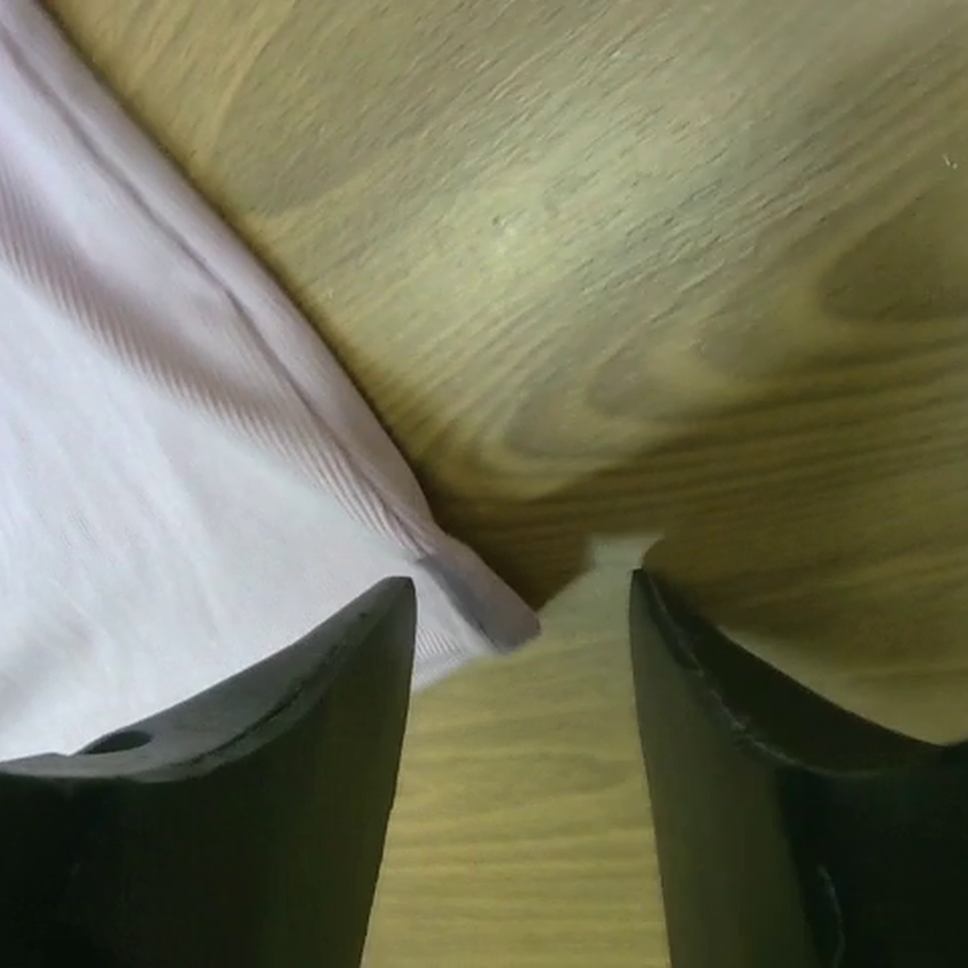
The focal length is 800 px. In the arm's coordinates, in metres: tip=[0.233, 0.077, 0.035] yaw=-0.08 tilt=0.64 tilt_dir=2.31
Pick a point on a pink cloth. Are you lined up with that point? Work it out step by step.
Pink cloth: pixel (152, 482)
Spot straight below the gripper: (550, 563)
Offset right in the image ~ -0.119 m
Offset up in the image ~ -0.008 m (measured parallel to the ground, though from here the point appears above the landing spot)
Image right, in the arm's axes = (cos(yaw), sin(yaw)) = (cos(-0.08), sin(-0.08)) = (0.997, -0.080)
Image up, in the arm's axes = (-sin(yaw), cos(yaw)) = (0.080, 0.997)
Move = offset right * image right + offset up * image up = -0.119 * (0.997, -0.080) + (-0.008) * (0.080, 0.997) = (-0.119, 0.002) m
Goal = tip + move = (0.233, 0.077) + (-0.119, 0.002) = (0.114, 0.079) m
Distance to move = sqrt((-0.119)**2 + 0.002**2) = 0.119 m
Lined up (within 0.02 m)? 0.119 >= 0.02, so no
